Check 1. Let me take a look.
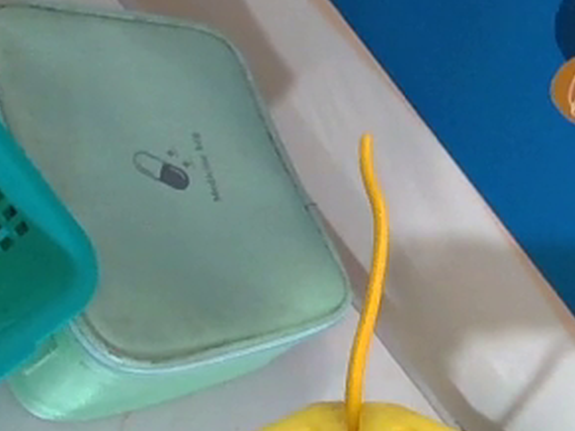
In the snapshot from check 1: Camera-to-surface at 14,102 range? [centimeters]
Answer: Roughly 44.8 centimeters.
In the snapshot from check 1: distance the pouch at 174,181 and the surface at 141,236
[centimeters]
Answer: I get 5.7 centimeters.
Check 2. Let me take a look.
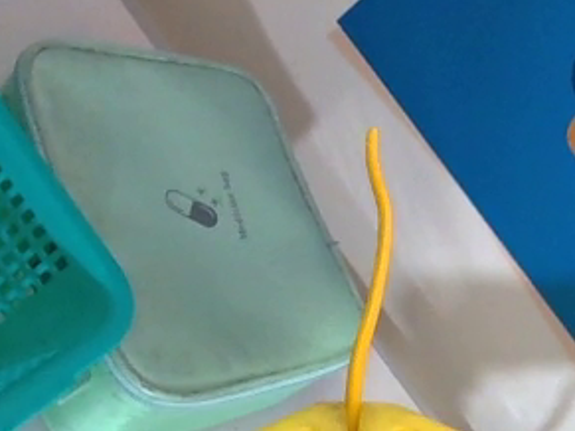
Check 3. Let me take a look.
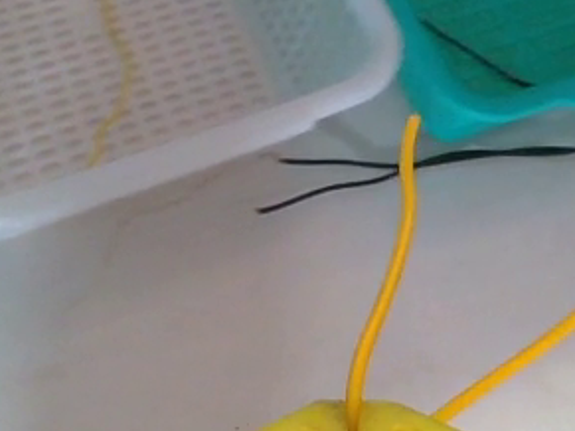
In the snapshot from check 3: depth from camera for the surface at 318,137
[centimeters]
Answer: It's 47.3 centimeters away.
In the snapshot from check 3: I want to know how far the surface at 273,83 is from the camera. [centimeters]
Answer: About 47.8 centimeters.
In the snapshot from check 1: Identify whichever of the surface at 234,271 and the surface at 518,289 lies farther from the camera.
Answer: My answer is the surface at 518,289.
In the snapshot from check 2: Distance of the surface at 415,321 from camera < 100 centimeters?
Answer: Yes
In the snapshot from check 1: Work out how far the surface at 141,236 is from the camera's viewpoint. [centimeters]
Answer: Close to 46.2 centimeters.
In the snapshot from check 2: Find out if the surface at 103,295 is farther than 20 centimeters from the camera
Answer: Yes
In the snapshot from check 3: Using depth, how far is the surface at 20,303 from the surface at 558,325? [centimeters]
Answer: About 29.4 centimeters, straight-line.
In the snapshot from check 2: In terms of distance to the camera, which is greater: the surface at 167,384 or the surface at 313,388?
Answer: Farther: the surface at 313,388
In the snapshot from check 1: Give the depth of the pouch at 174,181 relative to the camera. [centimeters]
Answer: About 50.6 centimeters from the camera.
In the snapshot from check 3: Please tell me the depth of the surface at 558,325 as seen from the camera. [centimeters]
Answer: I'd say 43.8 centimeters.
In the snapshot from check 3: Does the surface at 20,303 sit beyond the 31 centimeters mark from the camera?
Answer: Yes
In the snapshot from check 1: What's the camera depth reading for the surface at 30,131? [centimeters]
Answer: Depth: 44.6 centimeters.
